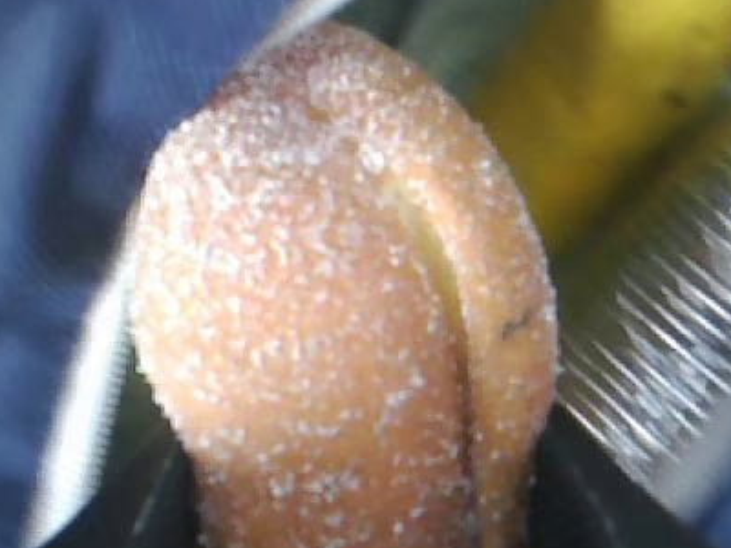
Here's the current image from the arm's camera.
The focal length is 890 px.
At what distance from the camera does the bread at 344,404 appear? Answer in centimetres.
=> The bread at 344,404 sits about 9cm away.
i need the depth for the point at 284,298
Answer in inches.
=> 4in, roughly.
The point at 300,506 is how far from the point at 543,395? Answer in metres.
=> Just about 0.03m.
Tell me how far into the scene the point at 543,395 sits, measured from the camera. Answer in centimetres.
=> It's 11cm away.
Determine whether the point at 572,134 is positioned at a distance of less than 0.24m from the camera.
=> yep
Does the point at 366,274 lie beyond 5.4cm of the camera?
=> yep
